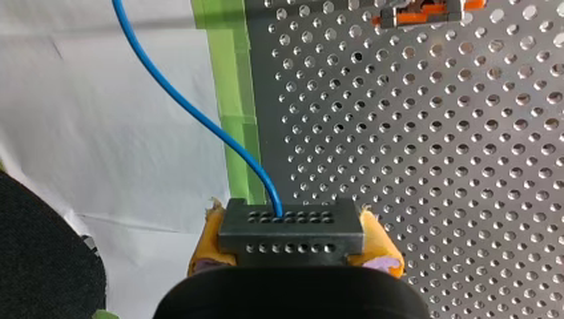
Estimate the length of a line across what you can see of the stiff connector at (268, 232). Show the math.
Actual span ~ 4.1 cm
Endpoints: (218, 232), (362, 232)
Span in the image = 362 - 218 = 144 px
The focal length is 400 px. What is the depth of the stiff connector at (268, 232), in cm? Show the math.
Depth = focal length * actual span / span in the image = 400 * 4.1 / 144 = 11.4 cm
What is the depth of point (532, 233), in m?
0.338
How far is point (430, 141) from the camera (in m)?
0.335
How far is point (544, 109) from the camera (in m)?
0.295
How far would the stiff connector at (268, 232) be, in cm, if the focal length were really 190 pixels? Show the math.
Depth = focal length * actual span / span in the image = 190 * 4.1 / 144 = 5.4 cm
